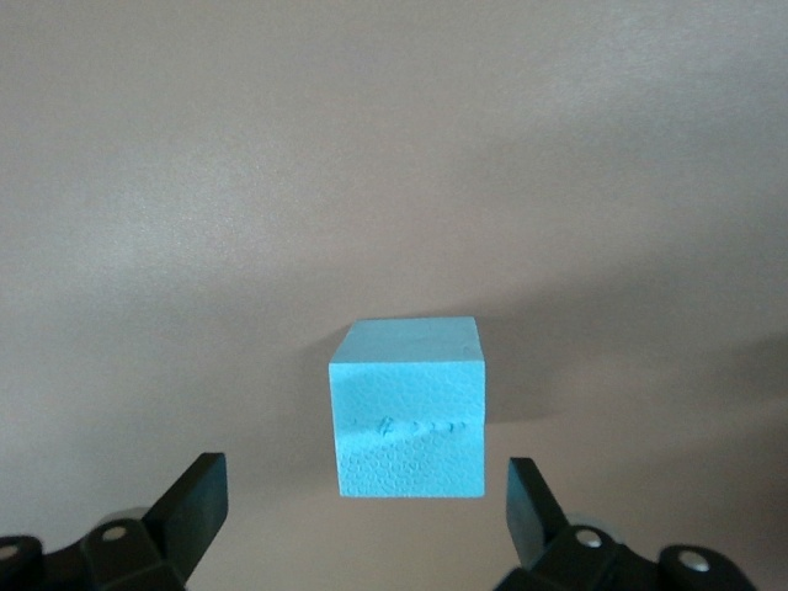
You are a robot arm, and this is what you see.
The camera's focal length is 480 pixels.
### Would the gripper have to move left or right to meet the light blue block at (408, 405)? Answer in a sentence.
To grasp the light blue block at (408, 405), the jaws have to slide right.

### how far do the fingers have to go forward to get to the light blue block at (408, 405)
Answer in a sentence.
Projected onto the approach axis, the distance from the fingertips to the light blue block at (408, 405) comes to 2.2 centimeters.

### As seen by the hand camera, should the hand move up or down to line up on the light blue block at (408, 405)? Answer in a sentence.
Aiming the end effector at the light blue block at (408, 405) requires, in the camera image, a move up.

